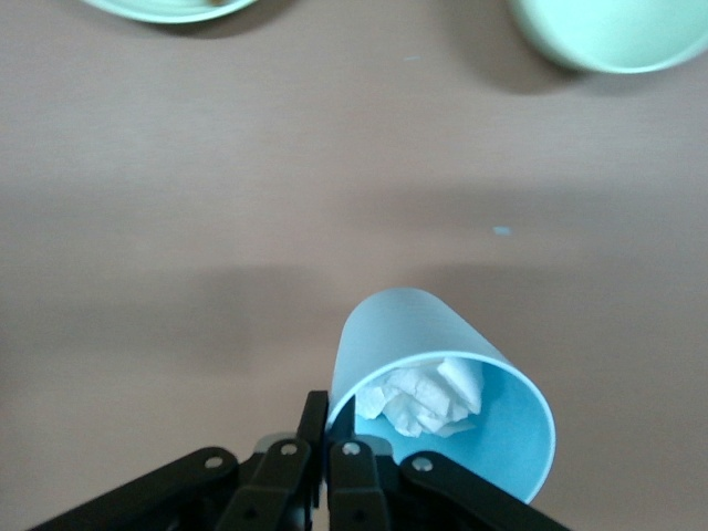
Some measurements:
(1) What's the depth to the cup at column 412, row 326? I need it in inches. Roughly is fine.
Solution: Approximately 6 inches
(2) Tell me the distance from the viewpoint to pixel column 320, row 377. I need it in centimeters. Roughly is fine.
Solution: Approximately 33 centimeters
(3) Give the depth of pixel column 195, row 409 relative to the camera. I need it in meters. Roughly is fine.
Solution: Approximately 0.33 meters
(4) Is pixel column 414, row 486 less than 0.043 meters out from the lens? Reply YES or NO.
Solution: NO
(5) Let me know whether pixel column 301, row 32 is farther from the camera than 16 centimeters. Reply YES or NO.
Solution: YES
